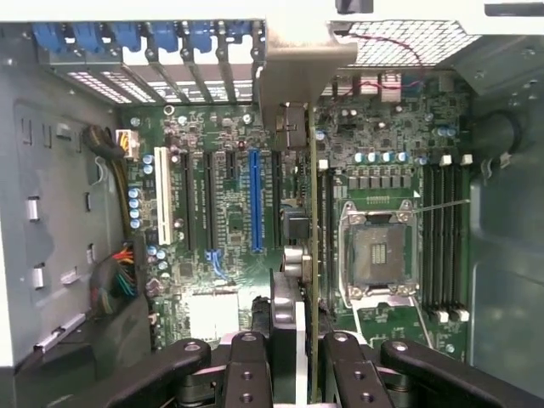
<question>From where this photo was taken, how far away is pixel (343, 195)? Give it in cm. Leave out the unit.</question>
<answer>31.3</answer>
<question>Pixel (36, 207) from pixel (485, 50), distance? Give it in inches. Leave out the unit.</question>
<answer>11.8</answer>
